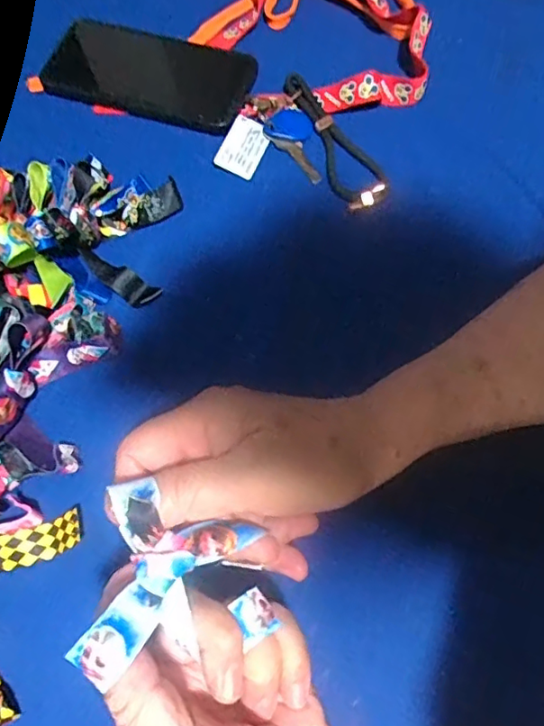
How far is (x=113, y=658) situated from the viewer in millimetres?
210

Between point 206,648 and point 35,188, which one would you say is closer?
point 206,648

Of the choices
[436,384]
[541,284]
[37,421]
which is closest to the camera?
[436,384]

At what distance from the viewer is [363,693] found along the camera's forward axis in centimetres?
29.2

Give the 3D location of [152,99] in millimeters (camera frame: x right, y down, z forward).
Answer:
(-96, -211, 452)

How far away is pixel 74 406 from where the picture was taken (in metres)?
0.363

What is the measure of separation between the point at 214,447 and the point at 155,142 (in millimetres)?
282

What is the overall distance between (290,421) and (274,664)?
10.5 centimetres

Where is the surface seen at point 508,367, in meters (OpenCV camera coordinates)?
(0.119, 0.002, 0.283)

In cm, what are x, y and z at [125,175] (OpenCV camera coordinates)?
(-11.0, -14.2, 42.5)

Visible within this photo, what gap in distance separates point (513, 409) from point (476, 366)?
31 millimetres

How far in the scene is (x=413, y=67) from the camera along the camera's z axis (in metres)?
0.440

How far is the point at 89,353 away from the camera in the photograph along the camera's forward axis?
35.6cm

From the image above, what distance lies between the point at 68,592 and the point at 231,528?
4.91 inches

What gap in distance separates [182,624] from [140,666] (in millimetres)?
32

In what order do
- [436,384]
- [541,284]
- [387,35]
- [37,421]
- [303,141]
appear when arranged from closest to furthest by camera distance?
[436,384] → [541,284] → [37,421] → [303,141] → [387,35]

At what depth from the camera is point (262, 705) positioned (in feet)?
0.797

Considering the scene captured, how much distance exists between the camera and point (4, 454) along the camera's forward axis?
33.0 cm

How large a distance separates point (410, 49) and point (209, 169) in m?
0.187

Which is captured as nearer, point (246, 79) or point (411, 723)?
point (411, 723)

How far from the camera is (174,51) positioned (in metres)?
0.458

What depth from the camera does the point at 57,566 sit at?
1.049ft

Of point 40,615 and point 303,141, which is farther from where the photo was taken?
point 303,141
